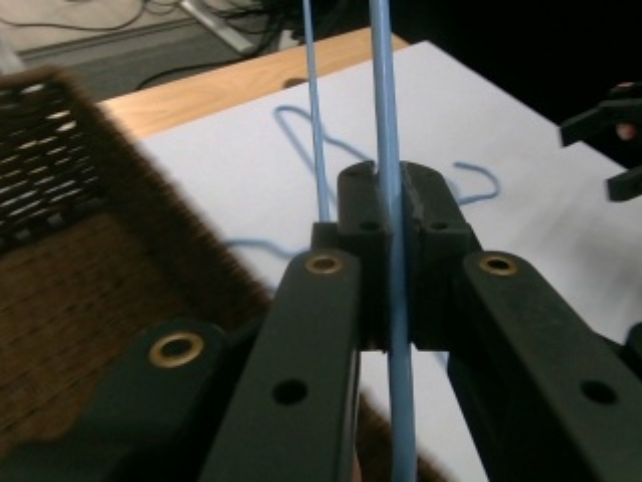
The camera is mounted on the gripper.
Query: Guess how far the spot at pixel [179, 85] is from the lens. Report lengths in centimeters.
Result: 53 cm.
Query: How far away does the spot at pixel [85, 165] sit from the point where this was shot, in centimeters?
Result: 35 cm.
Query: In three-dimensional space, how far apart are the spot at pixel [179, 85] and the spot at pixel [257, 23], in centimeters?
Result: 164 cm.
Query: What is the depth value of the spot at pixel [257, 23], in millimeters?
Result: 1970 mm.
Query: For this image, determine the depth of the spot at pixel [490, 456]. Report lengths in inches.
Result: 3 in.
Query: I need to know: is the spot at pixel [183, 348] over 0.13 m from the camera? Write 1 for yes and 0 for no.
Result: 0
